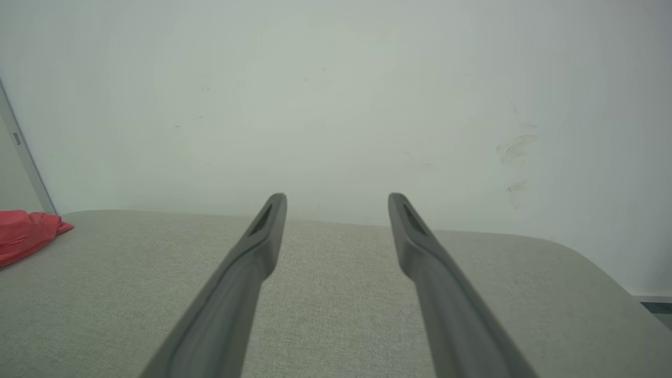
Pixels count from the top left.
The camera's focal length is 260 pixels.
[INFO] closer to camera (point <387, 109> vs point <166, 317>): Point <166, 317>.
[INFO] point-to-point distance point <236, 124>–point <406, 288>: 55 cm.
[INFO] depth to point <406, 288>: 32 cm.
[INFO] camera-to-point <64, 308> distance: 29 cm.
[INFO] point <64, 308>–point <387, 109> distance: 63 cm.
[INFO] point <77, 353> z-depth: 24 cm.
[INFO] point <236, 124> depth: 65 cm.
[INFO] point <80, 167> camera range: 78 cm.
